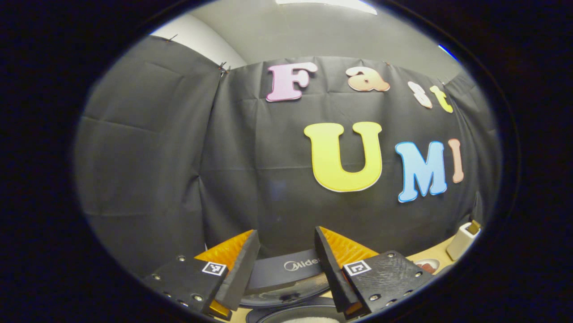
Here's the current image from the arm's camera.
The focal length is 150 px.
Determine the additional camera distance of point (240, 83) over point (382, 122). Report lengths in cm.
=> 21.9 cm
Give me the direct distance from point (251, 173) to point (347, 231). Report lengths in cm.
=> 51.3 cm
How much farther away does point (217, 84) sit than point (347, 231), in cm?
=> 27.2 cm
What distance is point (251, 173) from the camera at, in cm?
=> 62.7 cm
Estimate the distance between the camera and point (169, 181). Report lengths in cm.
=> 47.5 cm
Give the depth of point (295, 98) relative to the camera. Report lengths in cm.
=> 66.0 cm
